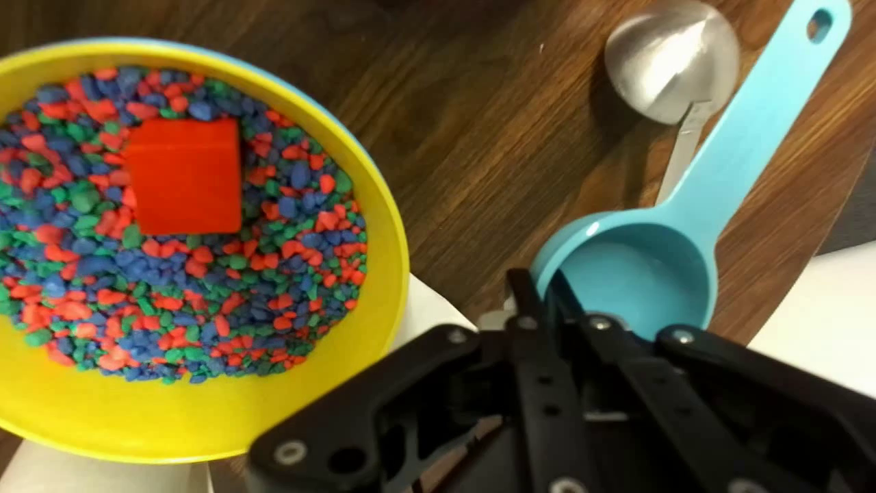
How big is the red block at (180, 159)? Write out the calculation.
Actual size: about 3.8 cm
Edge pixels: (180, 119), (182, 234)
Apparent size = sqrt((182 - 180)^2 + (234 - 119)^2) = 115 px
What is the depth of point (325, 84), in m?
0.235
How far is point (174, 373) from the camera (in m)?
0.238
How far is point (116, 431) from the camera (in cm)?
21.6
